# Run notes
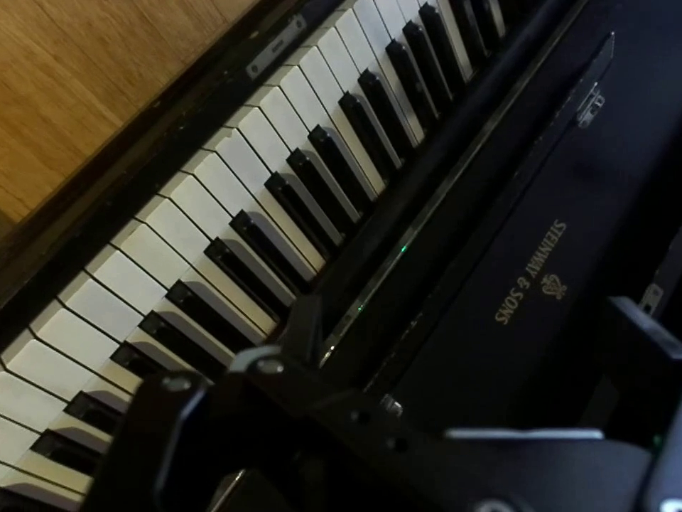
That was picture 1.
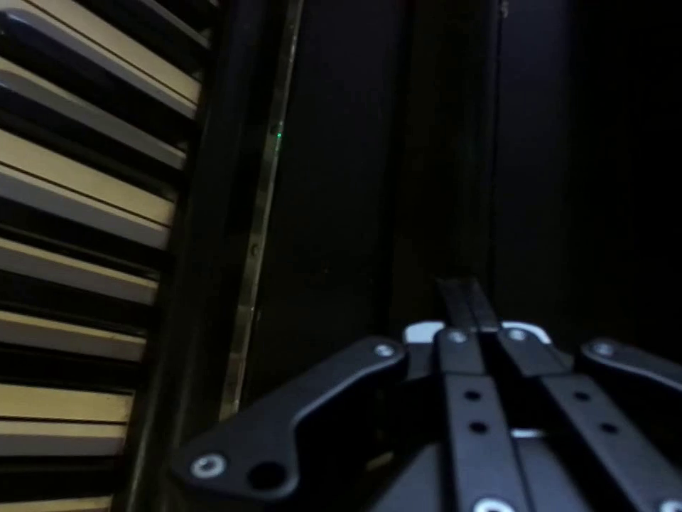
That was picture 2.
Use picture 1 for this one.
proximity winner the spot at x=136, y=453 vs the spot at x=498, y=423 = the spot at x=136, y=453
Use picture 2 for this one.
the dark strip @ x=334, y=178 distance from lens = 0.233 metres
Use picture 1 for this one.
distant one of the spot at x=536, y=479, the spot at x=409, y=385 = the spot at x=409, y=385
